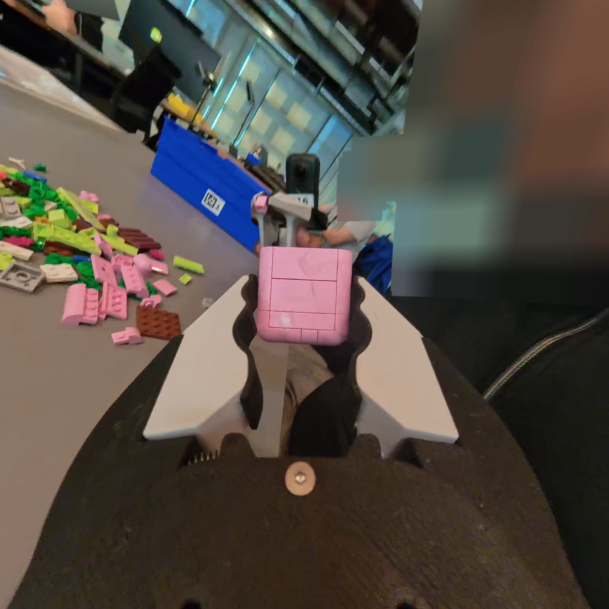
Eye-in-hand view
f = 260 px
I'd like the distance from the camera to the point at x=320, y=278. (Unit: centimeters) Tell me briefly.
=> In camera coordinates, the point at x=320, y=278 has a depth of 12.5 centimeters.
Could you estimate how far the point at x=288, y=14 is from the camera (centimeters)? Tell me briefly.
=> The estimated depth of the point at x=288, y=14 from the camera is 385.9 centimeters.
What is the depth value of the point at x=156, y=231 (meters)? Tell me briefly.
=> The depth of the point at x=156, y=231 is 0.326 meters.
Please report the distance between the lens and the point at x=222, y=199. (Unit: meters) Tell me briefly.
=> Looking through the camera, the point at x=222, y=199 is about 0.489 meters away.
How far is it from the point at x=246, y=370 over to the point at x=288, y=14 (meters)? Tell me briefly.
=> The distance from the point at x=246, y=370 to the point at x=288, y=14 is 5.807 meters.
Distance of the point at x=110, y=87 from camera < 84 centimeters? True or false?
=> false
